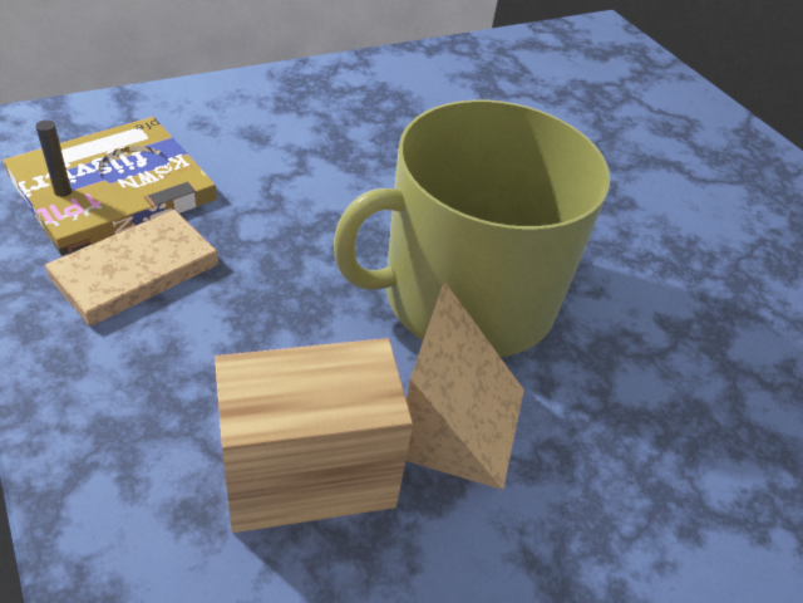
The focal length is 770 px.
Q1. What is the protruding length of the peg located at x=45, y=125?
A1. Roughly 4.3 cm.

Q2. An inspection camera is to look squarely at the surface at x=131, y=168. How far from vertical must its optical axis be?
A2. Roughly 0 deg.

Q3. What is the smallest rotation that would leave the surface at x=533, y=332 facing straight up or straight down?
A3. Roughly 88 deg.

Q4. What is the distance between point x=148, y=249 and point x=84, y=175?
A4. Roughly 7.4 cm.

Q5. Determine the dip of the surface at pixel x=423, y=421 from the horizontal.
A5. Roughly 90 deg.

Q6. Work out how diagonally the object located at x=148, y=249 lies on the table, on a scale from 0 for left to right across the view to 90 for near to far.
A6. Roughly 43 deg.

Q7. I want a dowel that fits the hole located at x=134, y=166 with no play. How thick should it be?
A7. Roughly 4.0 cm.

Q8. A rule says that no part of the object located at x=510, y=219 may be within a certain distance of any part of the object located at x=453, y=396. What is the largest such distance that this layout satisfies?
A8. Roughly 0.8 cm.

